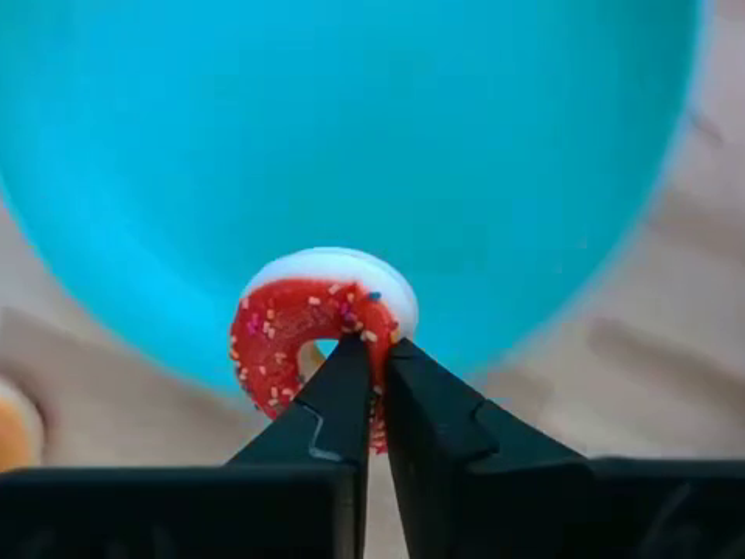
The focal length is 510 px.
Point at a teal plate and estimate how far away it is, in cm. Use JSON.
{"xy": [219, 134], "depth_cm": 16.1}
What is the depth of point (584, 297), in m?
0.155
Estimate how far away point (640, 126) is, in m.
0.140
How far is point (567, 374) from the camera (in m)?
0.162
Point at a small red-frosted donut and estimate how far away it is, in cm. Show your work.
Location: (326, 294)
Edge pixels: (229, 348), (417, 304)
Size in pixels = √((417 - 229)² + (348 - 304)²) = 193 px
Actual size ≈ 4.2 cm
Depth = focal length × actual size / size in pixels = 510 × 4.2 / 193 = 11.1 cm
